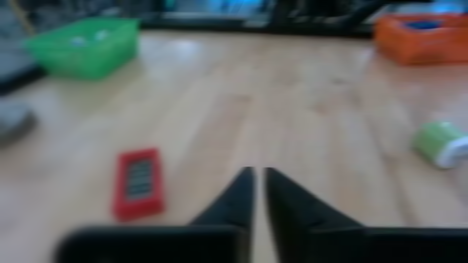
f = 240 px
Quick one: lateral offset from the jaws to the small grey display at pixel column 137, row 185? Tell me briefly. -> Close to 8.7 centimeters left.
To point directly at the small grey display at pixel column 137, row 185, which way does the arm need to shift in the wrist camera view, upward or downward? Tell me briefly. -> Needs to go down.
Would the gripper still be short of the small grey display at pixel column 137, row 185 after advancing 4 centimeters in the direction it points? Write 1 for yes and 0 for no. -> 1
